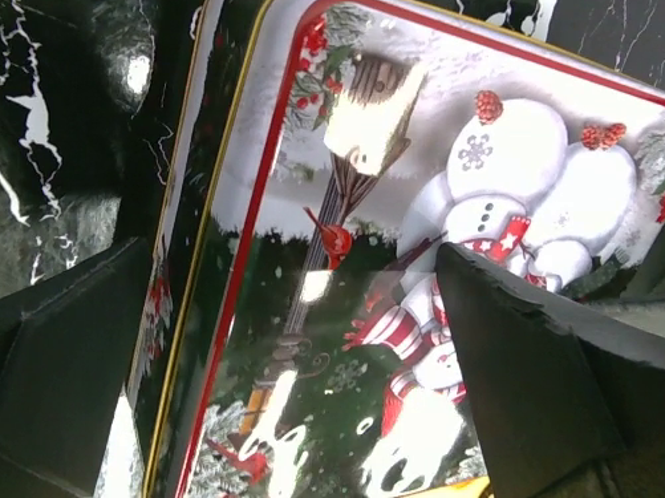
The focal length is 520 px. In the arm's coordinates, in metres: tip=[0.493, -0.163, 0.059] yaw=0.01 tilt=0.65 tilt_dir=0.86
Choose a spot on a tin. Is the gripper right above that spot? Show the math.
Tin: pixel (404, 194)
Where the gripper would land: (292, 251)
Offset right in the picture ≈ 0.022 m
Offset up in the picture ≈ 0.022 m
Picture right, in the arm's axes = (cos(yaw), sin(yaw)) = (cos(0.01), sin(0.01)) = (1.000, 0.010)
Picture up, in the arm's axes = (-sin(yaw), cos(yaw)) = (-0.010, 1.000)
Move = offset right * picture right + offset up * picture up = 0.022 * (1.000, 0.010) + 0.022 * (-0.010, 1.000) = (0.022, 0.022) m
New position = tip + move = (0.493, -0.163) + (0.022, 0.022) = (0.515, -0.141) m
Distance to move = sqrt(0.022^2 + 0.022^2) = 0.031 m
Lined up (within 0.02 m)? 0.031 >= 0.02, so no
